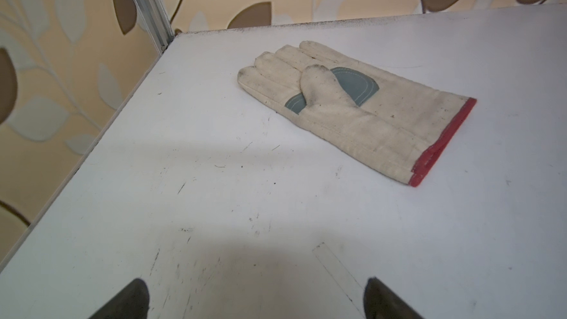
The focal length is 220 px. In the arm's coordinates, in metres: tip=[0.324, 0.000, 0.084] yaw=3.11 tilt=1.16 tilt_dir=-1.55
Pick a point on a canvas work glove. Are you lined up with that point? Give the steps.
Canvas work glove: at (349, 109)
Spot straight below the gripper: (267, 317)
Offset right in the image ≈ 0.097 m
Offset up in the image ≈ 0.170 m
Image right, in the arm's axes = (cos(yaw), sin(yaw)) = (cos(3.11), sin(3.11)) = (-1.000, 0.032)
Image up, in the arm's axes = (-sin(yaw), cos(yaw)) = (-0.032, -1.000)
Move = offset right × image right + offset up × image up = 0.097 × (-1.000, 0.032) + 0.170 × (-0.032, -1.000) = (-0.102, -0.167) m
Goal = tip + move = (0.324, 0.000) + (-0.102, -0.167) = (0.222, -0.167) m
Distance to move = √((-0.102)² + (-0.167)²) = 0.196 m
Lined up (within 0.02 m)? 0.196 ≥ 0.02, so no
